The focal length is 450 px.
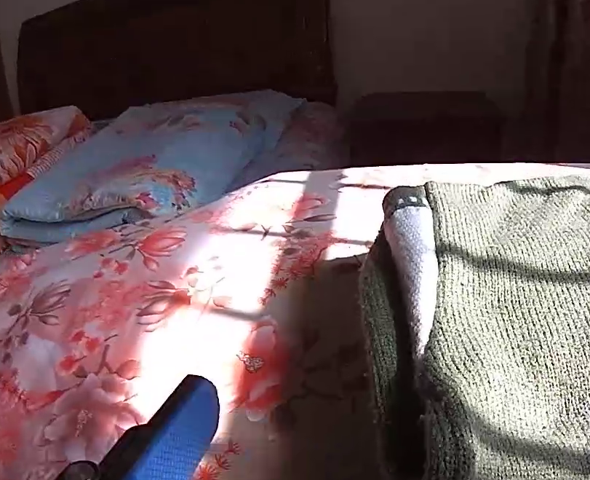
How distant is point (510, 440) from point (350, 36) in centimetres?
166.1

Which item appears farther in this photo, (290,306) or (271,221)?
(271,221)

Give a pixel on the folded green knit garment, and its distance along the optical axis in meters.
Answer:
(554, 343), 0.175 meters

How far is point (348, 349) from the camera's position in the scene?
0.917 feet

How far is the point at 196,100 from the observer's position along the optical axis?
124.7 cm

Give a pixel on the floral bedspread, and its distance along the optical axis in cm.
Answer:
(81, 357), 30.2 cm

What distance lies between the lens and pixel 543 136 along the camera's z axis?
1316 millimetres

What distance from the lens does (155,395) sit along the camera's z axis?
26.6 cm

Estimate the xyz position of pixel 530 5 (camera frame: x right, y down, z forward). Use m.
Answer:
(0.794, -0.860, 1.281)

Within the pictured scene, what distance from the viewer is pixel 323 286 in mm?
339

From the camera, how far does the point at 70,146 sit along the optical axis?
110.9 centimetres

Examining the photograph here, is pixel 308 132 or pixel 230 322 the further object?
pixel 308 132

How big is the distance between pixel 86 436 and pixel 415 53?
164.5 centimetres

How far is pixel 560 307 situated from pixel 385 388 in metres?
0.10

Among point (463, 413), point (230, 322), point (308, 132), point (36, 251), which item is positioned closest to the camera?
point (463, 413)

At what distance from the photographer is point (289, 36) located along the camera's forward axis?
152.1 centimetres

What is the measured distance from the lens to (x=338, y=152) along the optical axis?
1.32 m

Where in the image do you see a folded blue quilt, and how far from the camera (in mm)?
(154, 168), 833 mm

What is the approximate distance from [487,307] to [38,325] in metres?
0.35

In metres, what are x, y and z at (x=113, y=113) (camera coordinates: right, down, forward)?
(-0.786, -0.514, 1.721)
